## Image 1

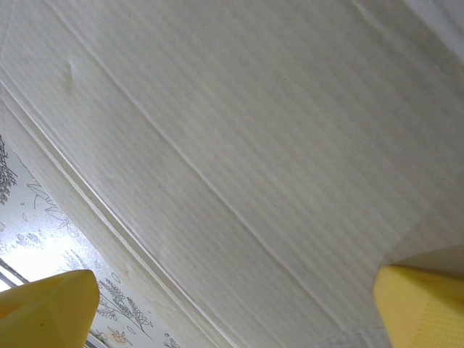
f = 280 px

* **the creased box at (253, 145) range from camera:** 0.10 m.
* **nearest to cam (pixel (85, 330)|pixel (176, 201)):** Pixel (85, 330).
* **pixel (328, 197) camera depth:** 0.09 m.
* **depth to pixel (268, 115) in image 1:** 0.09 m.
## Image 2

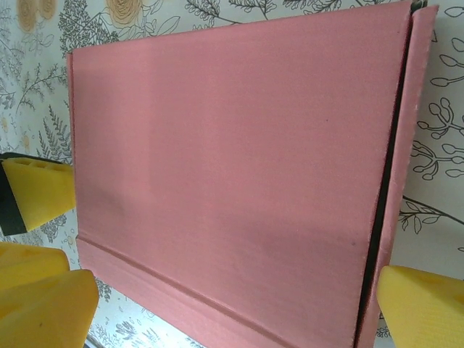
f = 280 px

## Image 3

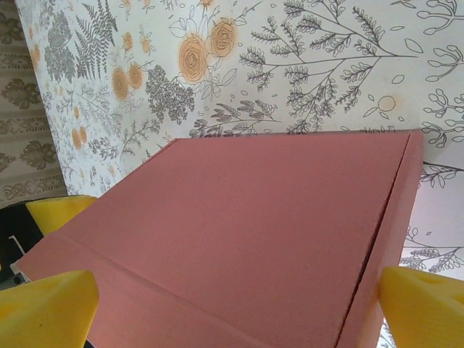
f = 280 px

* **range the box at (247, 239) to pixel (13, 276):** 0.21 m.
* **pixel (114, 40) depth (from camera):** 0.35 m.
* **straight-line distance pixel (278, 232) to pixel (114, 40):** 0.34 m.
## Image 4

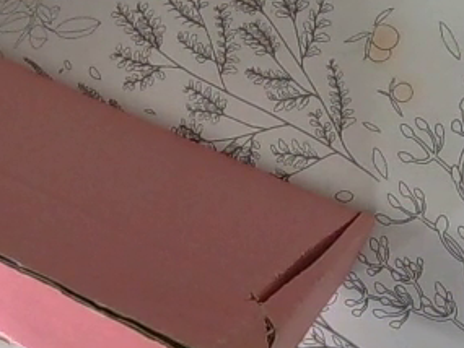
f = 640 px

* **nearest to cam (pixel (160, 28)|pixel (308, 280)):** Pixel (308, 280).
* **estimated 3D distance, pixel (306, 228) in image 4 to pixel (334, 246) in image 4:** 0.01 m.
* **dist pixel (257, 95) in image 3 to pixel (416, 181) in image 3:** 0.13 m.
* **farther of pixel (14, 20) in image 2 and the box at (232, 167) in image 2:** Pixel (14, 20) in image 2.
